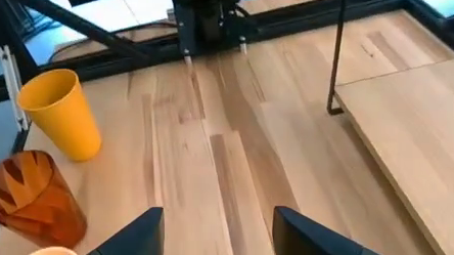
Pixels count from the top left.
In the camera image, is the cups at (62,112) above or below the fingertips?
The cups at (62,112) appears above the fingertips in the camera image.

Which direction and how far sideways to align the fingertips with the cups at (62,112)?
Around 7 inches left.

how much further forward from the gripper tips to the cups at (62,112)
I'd say 13 inches.

